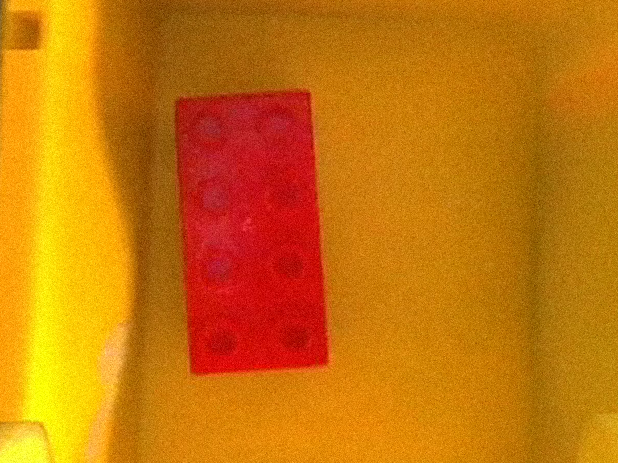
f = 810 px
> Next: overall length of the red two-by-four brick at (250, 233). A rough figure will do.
The actual length of the red two-by-four brick at (250, 233) is close to 6 cm.
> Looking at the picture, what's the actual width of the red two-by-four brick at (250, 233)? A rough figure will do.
The real width of the red two-by-four brick at (250, 233) is roughly 3 cm.
